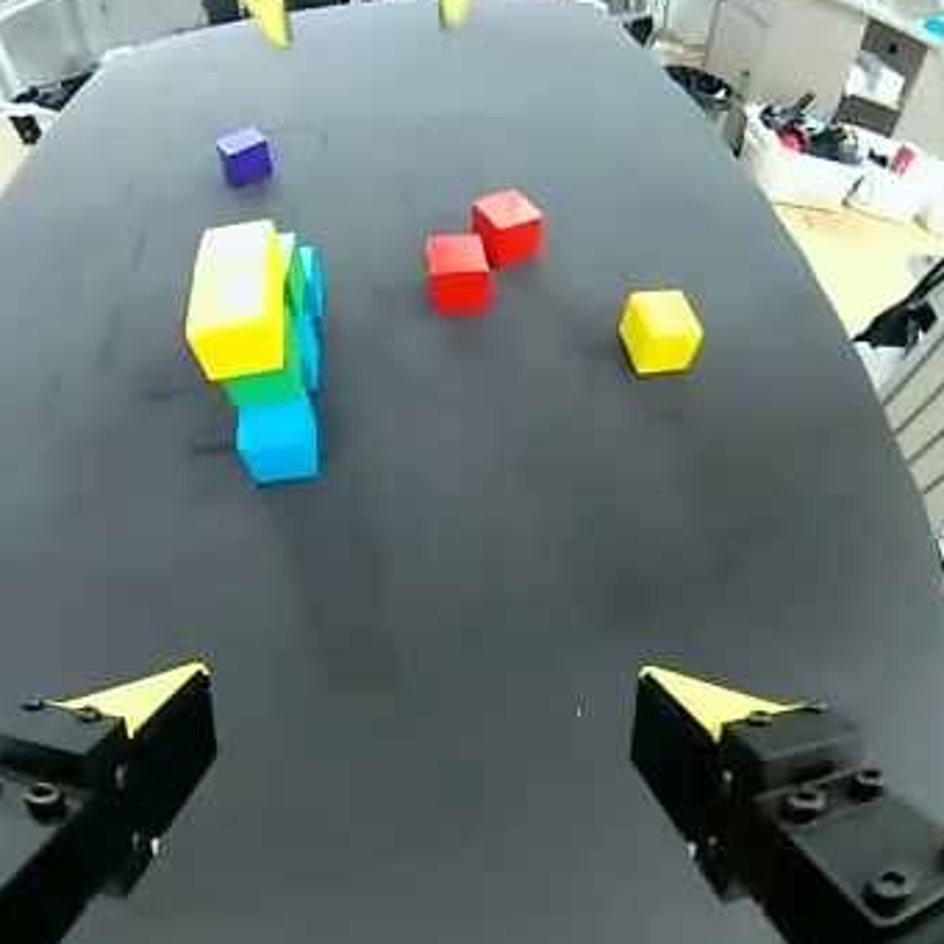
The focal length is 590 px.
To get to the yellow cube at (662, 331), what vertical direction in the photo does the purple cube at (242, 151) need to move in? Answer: Down
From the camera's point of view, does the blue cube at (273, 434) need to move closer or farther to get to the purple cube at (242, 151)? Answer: Farther
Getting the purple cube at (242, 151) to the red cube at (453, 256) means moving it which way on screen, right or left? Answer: Right
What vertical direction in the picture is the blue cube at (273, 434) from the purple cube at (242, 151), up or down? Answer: Down
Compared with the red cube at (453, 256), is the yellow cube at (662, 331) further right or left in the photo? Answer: Right
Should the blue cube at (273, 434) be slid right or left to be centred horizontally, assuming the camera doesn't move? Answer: Right
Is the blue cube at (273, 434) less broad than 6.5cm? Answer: Yes
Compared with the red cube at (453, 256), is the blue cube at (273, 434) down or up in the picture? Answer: Down
